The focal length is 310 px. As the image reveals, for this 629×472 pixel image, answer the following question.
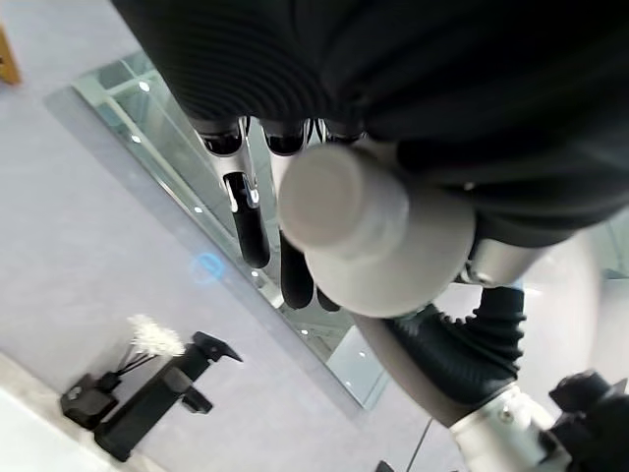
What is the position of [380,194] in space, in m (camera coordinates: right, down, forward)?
(0.014, -0.014, 0.068)

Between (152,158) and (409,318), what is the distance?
0.51 m

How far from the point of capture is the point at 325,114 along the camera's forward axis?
66mm

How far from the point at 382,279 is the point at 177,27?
0.08 meters

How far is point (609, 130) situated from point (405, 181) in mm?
36

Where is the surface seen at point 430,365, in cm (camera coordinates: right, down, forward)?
(7.1, 7.0, 19.7)

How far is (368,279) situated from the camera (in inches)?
3.89

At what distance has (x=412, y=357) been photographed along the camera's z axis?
0.654 feet

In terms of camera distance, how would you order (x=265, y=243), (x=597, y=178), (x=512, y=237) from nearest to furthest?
(x=597, y=178) < (x=512, y=237) < (x=265, y=243)

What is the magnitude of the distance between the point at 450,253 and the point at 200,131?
0.08 m

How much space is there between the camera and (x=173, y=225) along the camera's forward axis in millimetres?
530

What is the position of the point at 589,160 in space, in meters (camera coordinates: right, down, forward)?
(0.042, -0.015, 0.048)

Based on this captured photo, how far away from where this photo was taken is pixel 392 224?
72 mm

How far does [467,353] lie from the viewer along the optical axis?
0.20 meters

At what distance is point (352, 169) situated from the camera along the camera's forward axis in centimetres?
6.5

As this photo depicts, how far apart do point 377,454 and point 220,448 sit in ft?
1.26

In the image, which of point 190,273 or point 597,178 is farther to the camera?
point 190,273

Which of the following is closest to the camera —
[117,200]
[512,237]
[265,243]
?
[512,237]

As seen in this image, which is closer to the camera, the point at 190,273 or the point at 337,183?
the point at 337,183

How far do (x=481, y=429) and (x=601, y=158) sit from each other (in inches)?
7.22

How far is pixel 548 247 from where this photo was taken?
3.30 inches

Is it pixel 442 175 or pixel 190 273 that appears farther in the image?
pixel 190 273

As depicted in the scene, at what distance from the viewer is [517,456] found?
173 mm
